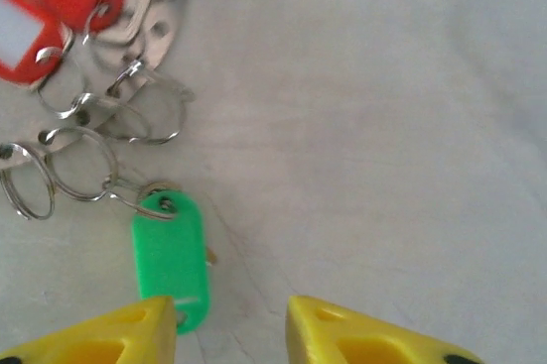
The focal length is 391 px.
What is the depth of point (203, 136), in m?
0.124
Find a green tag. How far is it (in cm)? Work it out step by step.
Pixel: (170, 263)
Edges: (163, 192), (180, 333)
Size in the image = √((180 − 163)² + (333 − 192)²) = 142 px
Actual size ≈ 4.6 cm
Depth = focal length × actual size ÷ size in the image = 391 × 4.6 ÷ 142 = 12.7 cm
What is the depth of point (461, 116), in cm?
14.4
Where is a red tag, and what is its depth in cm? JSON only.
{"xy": [2, 1], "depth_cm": 10.6}
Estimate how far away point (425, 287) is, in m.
0.150
